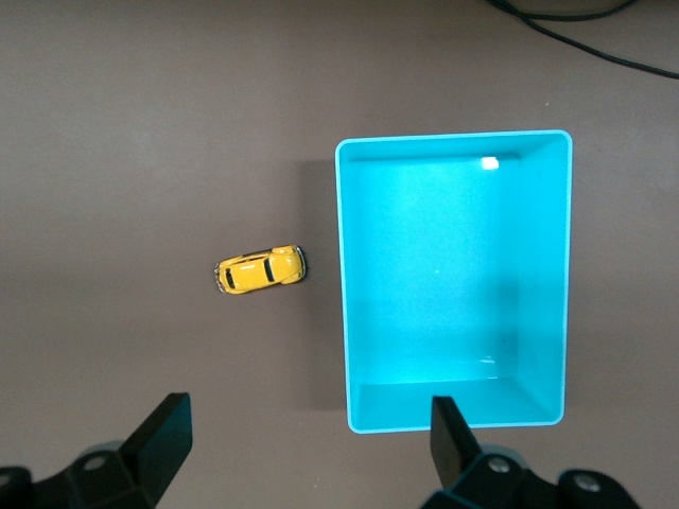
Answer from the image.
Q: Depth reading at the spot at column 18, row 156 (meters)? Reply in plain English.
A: From where the picture was taken, the spot at column 18, row 156 is about 0.51 m away.
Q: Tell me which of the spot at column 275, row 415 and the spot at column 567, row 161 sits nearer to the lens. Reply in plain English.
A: Of the spot at column 275, row 415 and the spot at column 567, row 161, the lower depth value goes to the spot at column 567, row 161.
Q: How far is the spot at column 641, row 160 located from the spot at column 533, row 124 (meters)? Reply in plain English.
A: The estimated distance from the spot at column 533, row 124 to the spot at column 641, row 160 is 0.14 m.
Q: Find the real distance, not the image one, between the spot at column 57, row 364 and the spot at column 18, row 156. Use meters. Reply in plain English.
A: Straight-line distance, the spot at column 57, row 364 to the spot at column 18, row 156: 0.28 m.
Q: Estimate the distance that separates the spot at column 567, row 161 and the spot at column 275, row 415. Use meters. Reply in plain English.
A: The distance separating the spot at column 567, row 161 and the spot at column 275, row 415 is roughly 0.47 m.
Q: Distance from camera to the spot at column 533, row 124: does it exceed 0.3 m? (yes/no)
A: Yes
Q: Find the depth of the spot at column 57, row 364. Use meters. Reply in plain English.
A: From where the picture was taken, the spot at column 57, row 364 is about 0.55 m away.
